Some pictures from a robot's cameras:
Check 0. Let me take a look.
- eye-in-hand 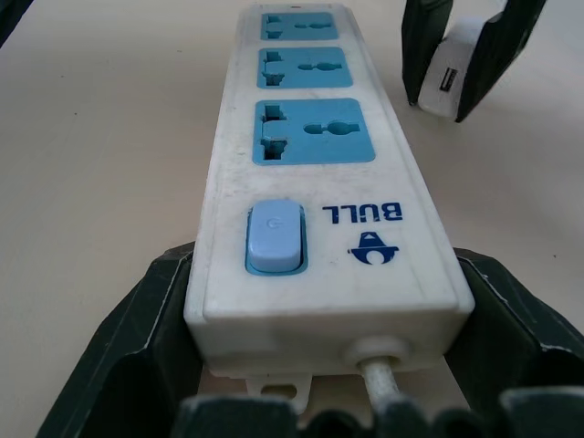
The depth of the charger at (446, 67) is 171 mm.
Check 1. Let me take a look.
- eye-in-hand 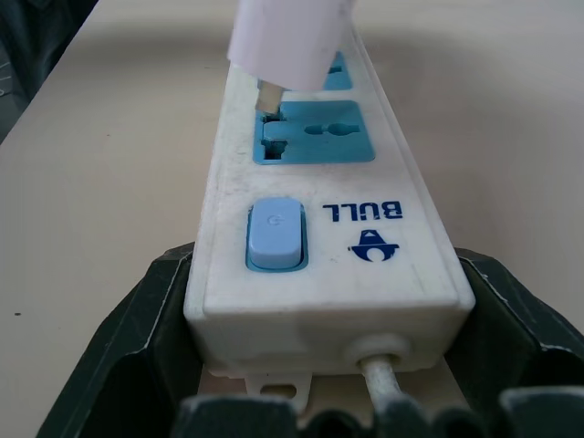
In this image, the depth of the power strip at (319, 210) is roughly 80 mm.
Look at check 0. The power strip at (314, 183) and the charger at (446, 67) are 130 mm apart.
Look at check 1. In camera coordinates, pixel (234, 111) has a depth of 111 mm.
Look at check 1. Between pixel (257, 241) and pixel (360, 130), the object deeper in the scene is pixel (360, 130).
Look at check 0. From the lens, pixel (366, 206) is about 77 mm away.
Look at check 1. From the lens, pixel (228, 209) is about 81 mm away.
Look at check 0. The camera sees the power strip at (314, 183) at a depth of 82 mm.
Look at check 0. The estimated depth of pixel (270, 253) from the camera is 66 mm.
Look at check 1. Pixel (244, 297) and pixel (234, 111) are 66 mm apart.
